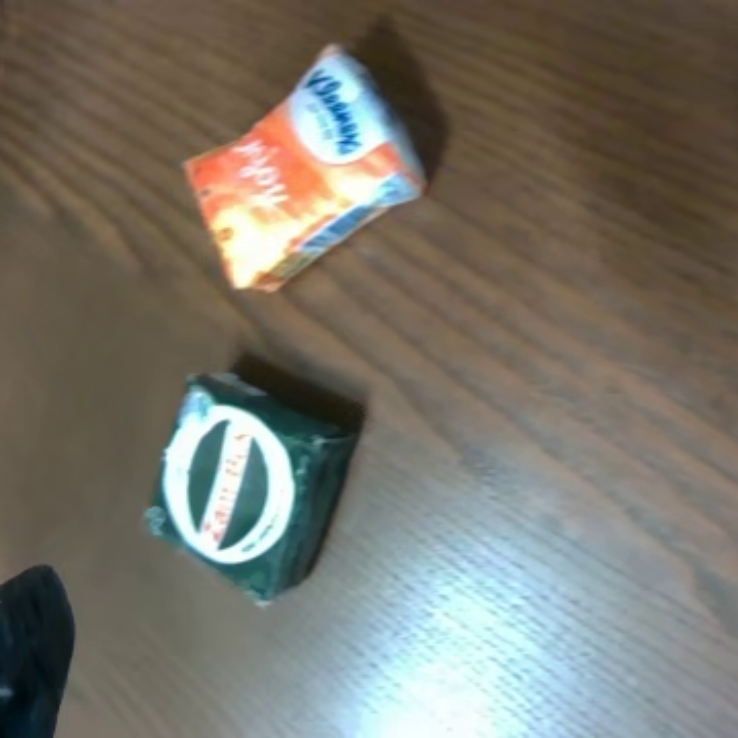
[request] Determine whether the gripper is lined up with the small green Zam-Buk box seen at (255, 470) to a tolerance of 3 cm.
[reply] No
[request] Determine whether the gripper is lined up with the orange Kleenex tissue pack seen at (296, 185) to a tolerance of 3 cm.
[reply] No
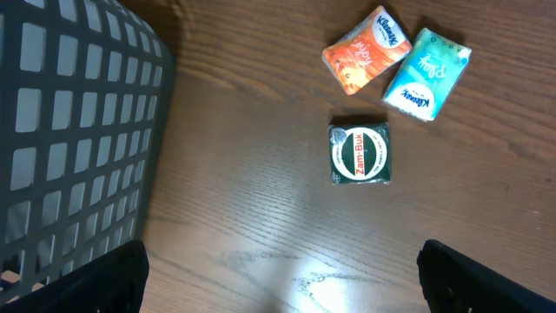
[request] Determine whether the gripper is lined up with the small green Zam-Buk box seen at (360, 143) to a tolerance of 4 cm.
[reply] No
